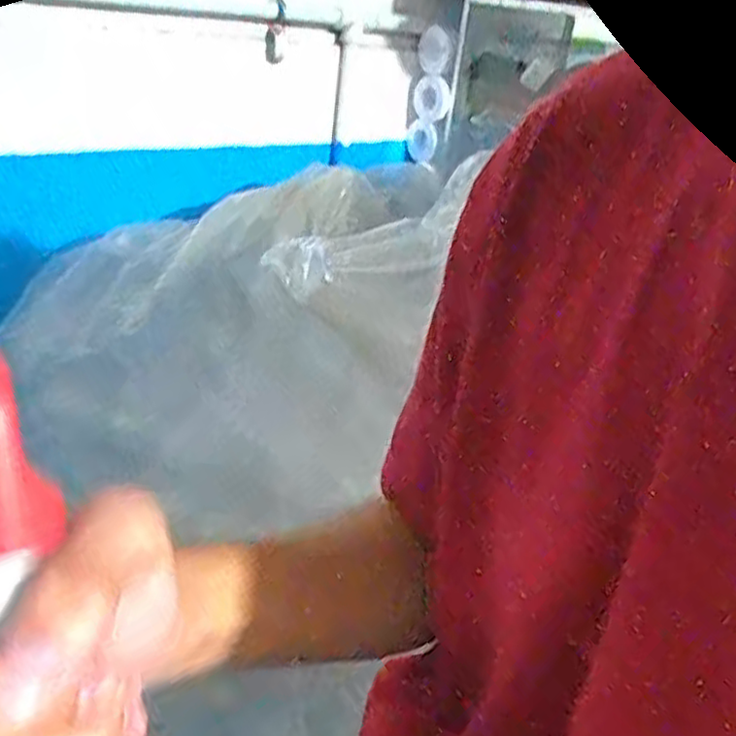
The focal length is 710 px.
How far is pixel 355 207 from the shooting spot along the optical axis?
820 mm

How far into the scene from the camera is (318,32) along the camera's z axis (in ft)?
3.058

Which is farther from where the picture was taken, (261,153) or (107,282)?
(261,153)

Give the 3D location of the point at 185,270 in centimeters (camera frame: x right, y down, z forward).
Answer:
(-18.8, -10.1, 73.6)

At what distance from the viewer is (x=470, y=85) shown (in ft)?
3.310

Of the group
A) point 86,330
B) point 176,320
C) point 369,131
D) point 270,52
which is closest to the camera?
point 86,330

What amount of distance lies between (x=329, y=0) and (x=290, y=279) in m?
0.450

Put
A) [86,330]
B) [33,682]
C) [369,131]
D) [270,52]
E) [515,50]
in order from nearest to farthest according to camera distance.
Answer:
[33,682] → [86,330] → [270,52] → [515,50] → [369,131]

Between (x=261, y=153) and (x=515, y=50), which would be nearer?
(x=515, y=50)

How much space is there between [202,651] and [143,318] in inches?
19.27

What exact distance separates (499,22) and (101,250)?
2.027 ft

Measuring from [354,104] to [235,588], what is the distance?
3.029 feet

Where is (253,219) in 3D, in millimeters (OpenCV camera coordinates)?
(-134, -174, 838)

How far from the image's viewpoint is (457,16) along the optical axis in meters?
0.971

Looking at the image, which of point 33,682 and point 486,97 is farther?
point 486,97

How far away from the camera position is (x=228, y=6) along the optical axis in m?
0.773

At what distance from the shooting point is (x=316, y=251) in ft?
2.298

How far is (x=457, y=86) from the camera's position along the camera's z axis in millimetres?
1009

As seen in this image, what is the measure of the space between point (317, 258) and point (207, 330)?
0.179m

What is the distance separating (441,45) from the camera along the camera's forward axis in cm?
98.6

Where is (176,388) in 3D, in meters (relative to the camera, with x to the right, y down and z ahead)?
(-0.209, 0.023, 0.775)

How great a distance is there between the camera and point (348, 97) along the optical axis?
1038 millimetres
